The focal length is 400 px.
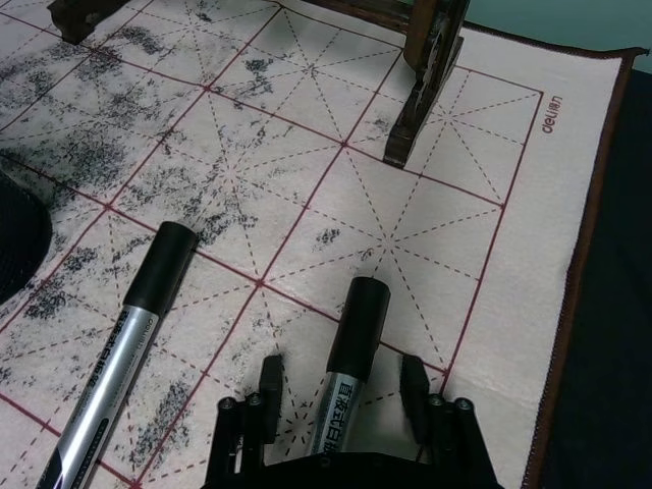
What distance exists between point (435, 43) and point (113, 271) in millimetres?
195

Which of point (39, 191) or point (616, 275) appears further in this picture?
point (39, 191)

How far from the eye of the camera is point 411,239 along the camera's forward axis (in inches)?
8.38

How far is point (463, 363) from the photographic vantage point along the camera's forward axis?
0.183 m

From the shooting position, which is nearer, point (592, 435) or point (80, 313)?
point (592, 435)

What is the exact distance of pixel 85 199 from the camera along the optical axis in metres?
0.226

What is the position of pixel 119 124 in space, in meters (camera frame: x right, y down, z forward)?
(-0.129, -0.076, 0.251)

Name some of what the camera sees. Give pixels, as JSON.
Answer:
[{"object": "water-based marker", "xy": [354, 351]}]

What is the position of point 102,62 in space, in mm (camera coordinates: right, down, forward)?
(-155, -128, 278)

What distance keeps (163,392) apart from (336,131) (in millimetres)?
172

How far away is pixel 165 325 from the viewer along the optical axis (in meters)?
0.193

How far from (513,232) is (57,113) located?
0.944ft

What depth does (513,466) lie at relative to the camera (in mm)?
164

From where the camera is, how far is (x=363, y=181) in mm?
230

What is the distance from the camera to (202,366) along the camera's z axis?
18.4 centimetres

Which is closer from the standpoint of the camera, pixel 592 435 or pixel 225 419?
pixel 225 419

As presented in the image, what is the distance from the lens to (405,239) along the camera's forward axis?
213 millimetres

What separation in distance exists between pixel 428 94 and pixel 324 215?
88 mm
